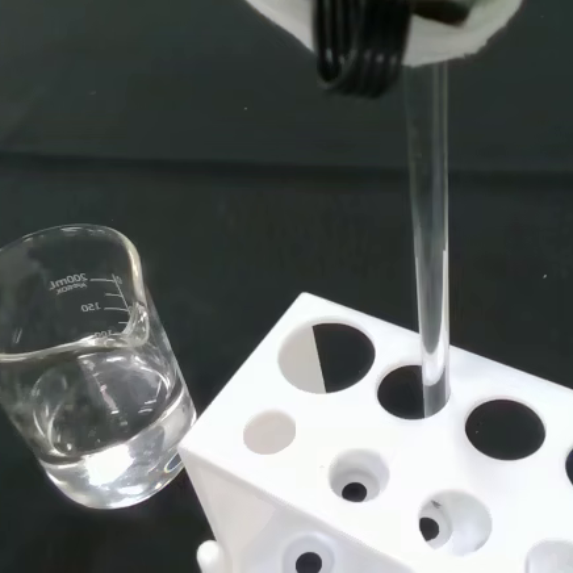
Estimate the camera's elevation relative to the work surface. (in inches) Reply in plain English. The camera is 11.2 inches above the work surface.
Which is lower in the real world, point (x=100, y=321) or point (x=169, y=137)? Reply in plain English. The one that's lower is point (x=169, y=137).
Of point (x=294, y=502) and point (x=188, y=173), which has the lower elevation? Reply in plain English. The one that's lower is point (x=188, y=173).
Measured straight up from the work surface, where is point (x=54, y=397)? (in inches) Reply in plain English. Relative to the work surface, the height of point (x=54, y=397) is 2.8 inches.
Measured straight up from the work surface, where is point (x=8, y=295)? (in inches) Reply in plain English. Relative to the work surface, the height of point (x=8, y=295) is 3.2 inches.
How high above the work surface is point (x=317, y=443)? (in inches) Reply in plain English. Measured up from the work surface, point (x=317, y=443) is at 3.5 inches.
